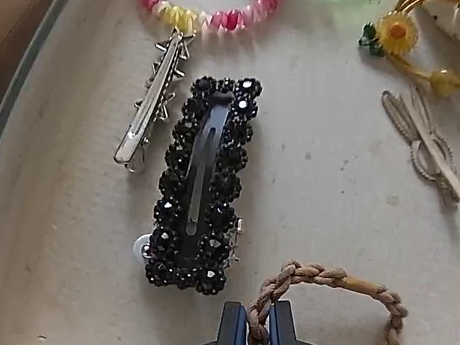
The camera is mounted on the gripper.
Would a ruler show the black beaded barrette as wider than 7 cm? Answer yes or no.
No.

